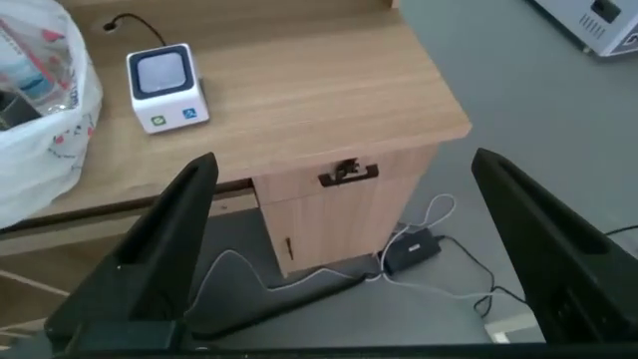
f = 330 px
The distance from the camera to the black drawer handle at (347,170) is 561 millimeters.
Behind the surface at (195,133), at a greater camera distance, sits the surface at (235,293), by 529 millimeters.
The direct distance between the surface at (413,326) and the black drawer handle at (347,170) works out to 742 millimeters.
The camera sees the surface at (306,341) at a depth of 1014 millimeters.
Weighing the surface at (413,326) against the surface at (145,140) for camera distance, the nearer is the surface at (145,140).
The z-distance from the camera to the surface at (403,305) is 1073 millimeters.
